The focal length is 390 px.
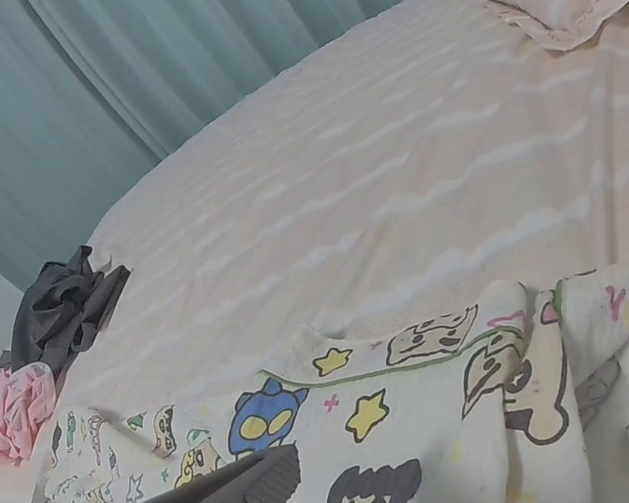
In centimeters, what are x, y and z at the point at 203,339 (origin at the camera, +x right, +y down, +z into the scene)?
(-10.0, 7.5, 36.0)

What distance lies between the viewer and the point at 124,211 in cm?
133.9

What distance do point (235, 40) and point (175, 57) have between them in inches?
10.01

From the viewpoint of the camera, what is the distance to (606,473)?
0.10 meters

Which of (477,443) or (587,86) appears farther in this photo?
(587,86)

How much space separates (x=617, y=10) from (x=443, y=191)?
10.23 inches

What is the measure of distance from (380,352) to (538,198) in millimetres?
125

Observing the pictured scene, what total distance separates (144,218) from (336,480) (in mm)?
926

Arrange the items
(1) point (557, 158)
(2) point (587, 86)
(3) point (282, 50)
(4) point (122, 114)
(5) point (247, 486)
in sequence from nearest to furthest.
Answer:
(5) point (247, 486)
(1) point (557, 158)
(2) point (587, 86)
(3) point (282, 50)
(4) point (122, 114)

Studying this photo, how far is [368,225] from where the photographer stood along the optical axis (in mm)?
295

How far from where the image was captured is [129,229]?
102.3 cm

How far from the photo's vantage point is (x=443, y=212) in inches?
9.74

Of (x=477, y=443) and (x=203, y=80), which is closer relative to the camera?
(x=477, y=443)

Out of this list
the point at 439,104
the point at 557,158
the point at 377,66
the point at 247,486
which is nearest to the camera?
the point at 247,486

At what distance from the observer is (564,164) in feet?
0.66

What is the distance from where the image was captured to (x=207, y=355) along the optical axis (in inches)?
13.32

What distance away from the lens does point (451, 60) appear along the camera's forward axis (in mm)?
422

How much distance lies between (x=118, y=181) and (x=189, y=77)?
64.3 cm

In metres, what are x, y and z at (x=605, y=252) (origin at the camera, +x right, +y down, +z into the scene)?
(0.130, 0.000, 0.146)

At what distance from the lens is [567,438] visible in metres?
0.09

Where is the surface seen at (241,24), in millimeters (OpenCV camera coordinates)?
(-317, -813, 1402)

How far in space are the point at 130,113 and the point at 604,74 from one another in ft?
5.92

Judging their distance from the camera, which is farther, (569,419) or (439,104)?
(439,104)
